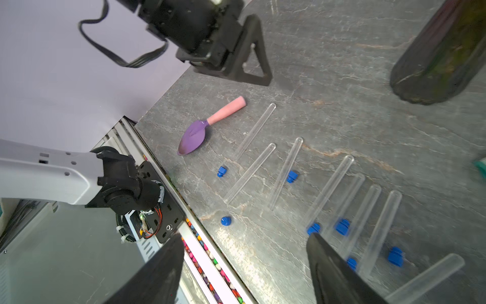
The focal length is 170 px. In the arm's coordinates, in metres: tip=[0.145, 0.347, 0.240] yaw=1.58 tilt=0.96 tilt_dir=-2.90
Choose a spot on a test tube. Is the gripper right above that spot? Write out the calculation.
Test tube: pixel (427, 280)
Going straight down, the gripper lands at: (286, 240)
Error right in the picture: about 0.180 m
Error up in the picture: about -0.043 m
Picture right, in the arm's axes = (cos(yaw), sin(yaw)) = (cos(1.58), sin(1.58)) = (-0.009, 1.000)
Picture up, in the arm's axes = (-sin(yaw), cos(yaw)) = (-1.000, -0.009)
Move = error right * picture right + error up * picture up = 0.180 * (-0.009, 1.000) + (-0.043) * (-1.000, -0.009) = (0.041, 0.180) m
Target = tip + move = (0.145, 0.347) + (0.041, 0.180) = (0.186, 0.527) m
Length of the move = sqrt(0.041^2 + 0.180^2) = 0.185 m
Lined up (within 0.02 m)? 0.185 >= 0.02, so no
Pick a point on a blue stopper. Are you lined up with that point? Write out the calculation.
Blue stopper: pixel (395, 255)
Going straight down, the gripper lands at: (286, 240)
Error right in the picture: about 0.148 m
Error up in the picture: about -0.016 m
Picture right, in the arm's axes = (cos(yaw), sin(yaw)) = (cos(1.58), sin(1.58)) = (-0.009, 1.000)
Picture up, in the arm's axes = (-sin(yaw), cos(yaw)) = (-1.000, -0.009)
Move = error right * picture right + error up * picture up = 0.148 * (-0.009, 1.000) + (-0.016) * (-1.000, -0.009) = (0.015, 0.148) m
Target = tip + move = (0.145, 0.347) + (0.015, 0.148) = (0.160, 0.495) m
Length of the move = sqrt(0.015^2 + 0.148^2) = 0.149 m
Lined up (within 0.02 m)? 0.149 >= 0.02, so no
